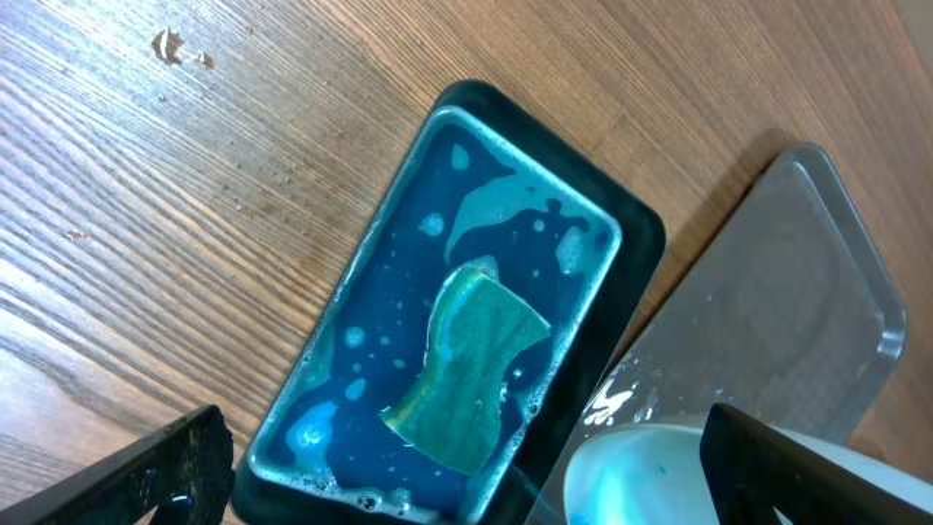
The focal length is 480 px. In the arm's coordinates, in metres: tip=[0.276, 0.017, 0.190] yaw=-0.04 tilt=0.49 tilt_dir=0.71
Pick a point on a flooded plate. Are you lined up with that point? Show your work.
Flooded plate: pixel (503, 210)
Spot straight below the gripper: (343, 278)
Error right in the picture ≈ 0.103 m
Error up in the picture ≈ 0.040 m
Picture right, in the arm's axes = (cos(yaw), sin(yaw)) = (cos(-0.04), sin(-0.04)) = (0.999, -0.040)
Picture up, in the arm's axes = (-sin(yaw), cos(yaw)) = (0.040, 0.999)
Move = error right * picture right + error up * picture up = 0.103 * (0.999, -0.040) + 0.040 * (0.040, 0.999) = (0.104, 0.036) m
New position = tip + move = (0.276, 0.017) + (0.104, 0.036) = (0.380, 0.053) m
Distance to move = sqrt(0.104^2 + 0.036^2) = 0.110 m
Lined up (within 0.02 m)? 0.110 >= 0.02, so no
